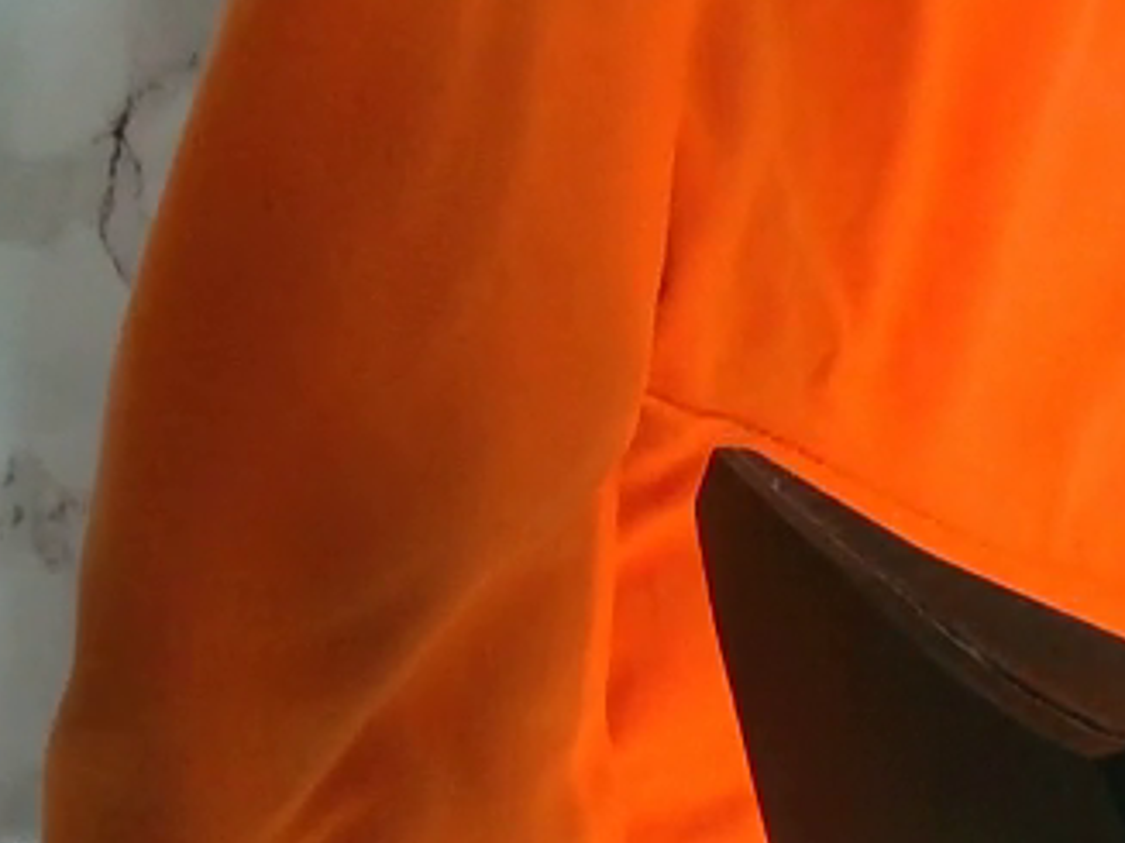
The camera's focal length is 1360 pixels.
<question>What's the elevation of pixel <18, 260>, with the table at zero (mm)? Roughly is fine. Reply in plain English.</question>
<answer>It's 0 millimeters up.</answer>
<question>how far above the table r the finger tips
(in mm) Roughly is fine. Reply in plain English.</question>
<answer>I'd estimate 39 millimeters.</answer>
